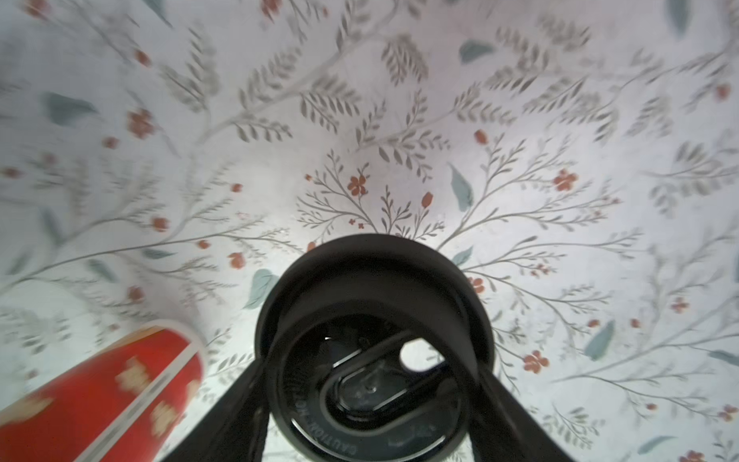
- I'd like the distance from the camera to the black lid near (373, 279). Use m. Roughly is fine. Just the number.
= 0.09
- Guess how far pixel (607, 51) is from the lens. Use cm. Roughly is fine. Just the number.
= 17
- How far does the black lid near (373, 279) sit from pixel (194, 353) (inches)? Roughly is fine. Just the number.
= 7
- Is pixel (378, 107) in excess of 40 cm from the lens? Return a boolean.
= False
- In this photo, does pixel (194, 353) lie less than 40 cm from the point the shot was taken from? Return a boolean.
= True
